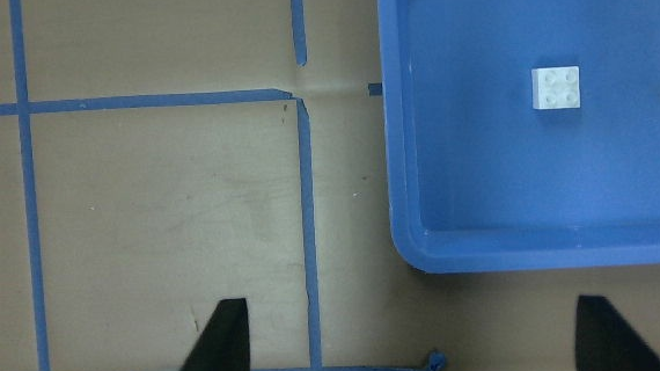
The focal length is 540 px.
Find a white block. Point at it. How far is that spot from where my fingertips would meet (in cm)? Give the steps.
Where the fingertips would meet: at (415, 302), depth: about 16.0 cm
White block: at (554, 84), depth: about 44.6 cm
Forward = object depth - fingertip depth = 44.6 - 16.0 = 28.6 cm
Right of the fingertips: about 13.7 cm
Down from the fingertips: about -7.9 cm
Straight-line distance = sqrt(forward^2 + right^2 + down^2) = sqrt(28.6^2 + 13.7^2 + (-7.9)^2) = 32.7 cm
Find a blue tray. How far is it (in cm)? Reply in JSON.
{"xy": [627, 177], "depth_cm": 45.3}
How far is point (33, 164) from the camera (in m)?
0.469
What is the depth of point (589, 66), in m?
0.454
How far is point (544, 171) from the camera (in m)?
0.455
